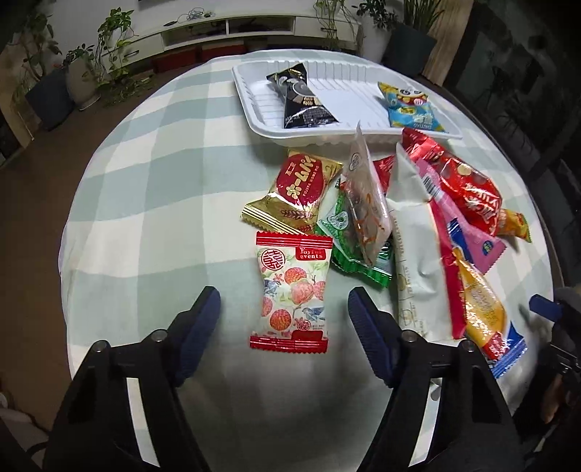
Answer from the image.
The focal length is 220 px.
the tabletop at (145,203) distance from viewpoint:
15.8cm
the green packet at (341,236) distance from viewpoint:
14.4cm
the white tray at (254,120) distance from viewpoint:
16.4cm
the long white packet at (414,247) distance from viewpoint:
11.9cm
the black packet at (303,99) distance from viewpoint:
18.9cm
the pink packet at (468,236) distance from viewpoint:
13.2cm
